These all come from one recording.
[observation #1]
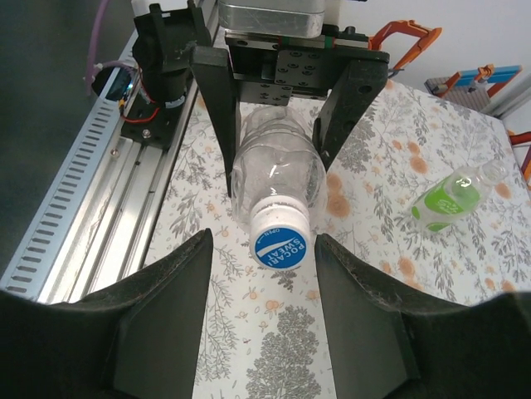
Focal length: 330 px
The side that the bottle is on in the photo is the right.
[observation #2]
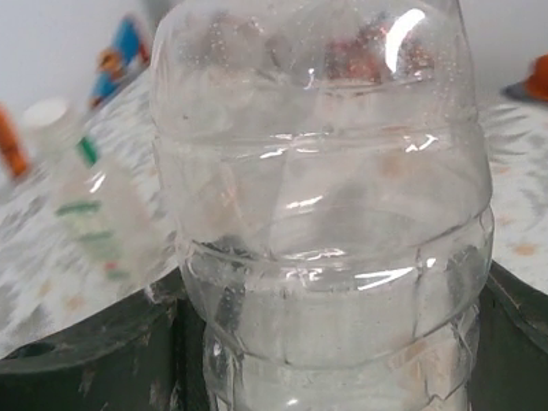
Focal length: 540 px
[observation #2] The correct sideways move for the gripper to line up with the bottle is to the left.
